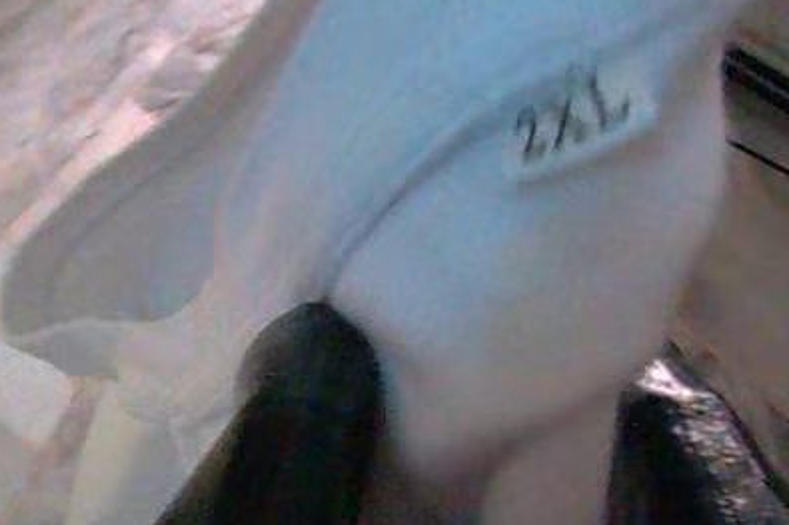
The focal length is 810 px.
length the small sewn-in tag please 13 mm.
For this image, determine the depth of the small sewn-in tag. 69 mm.
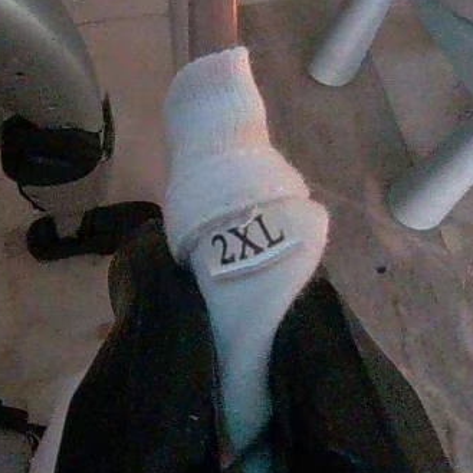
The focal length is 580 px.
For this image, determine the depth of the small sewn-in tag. 70 mm.
